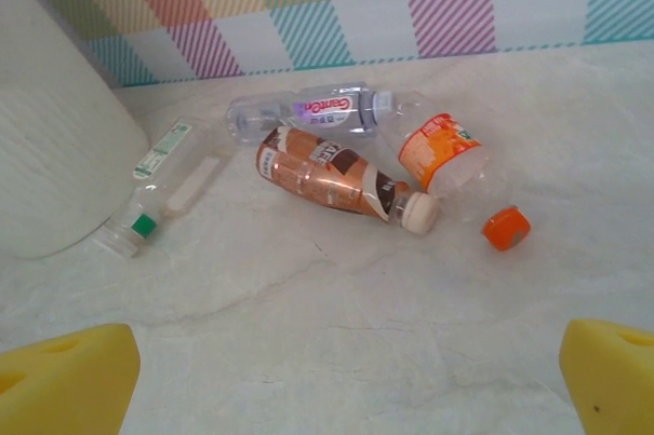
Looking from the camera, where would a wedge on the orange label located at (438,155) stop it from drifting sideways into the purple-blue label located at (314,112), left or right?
left
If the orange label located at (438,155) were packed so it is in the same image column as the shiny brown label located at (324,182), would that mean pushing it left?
yes
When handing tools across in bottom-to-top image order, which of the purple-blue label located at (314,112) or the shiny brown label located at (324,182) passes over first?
the shiny brown label
